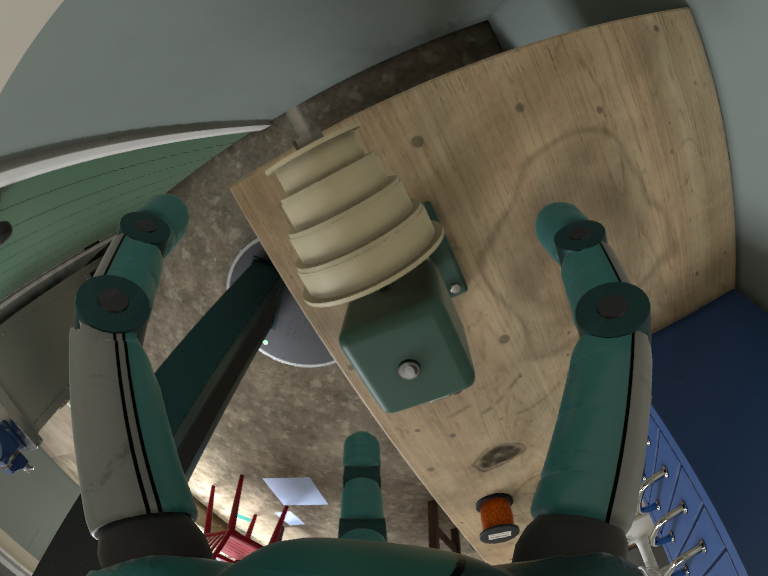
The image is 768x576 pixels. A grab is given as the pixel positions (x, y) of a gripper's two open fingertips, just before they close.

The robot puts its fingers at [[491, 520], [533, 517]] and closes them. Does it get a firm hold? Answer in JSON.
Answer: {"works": false, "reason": "finger_hits_object"}

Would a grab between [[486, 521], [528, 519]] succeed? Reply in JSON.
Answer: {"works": false, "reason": "finger_hits_object"}

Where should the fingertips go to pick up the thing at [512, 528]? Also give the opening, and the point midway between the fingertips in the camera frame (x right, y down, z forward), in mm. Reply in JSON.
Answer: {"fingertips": [[475, 526], [519, 517]], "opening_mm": 90, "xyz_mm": [224, 463, 604]}

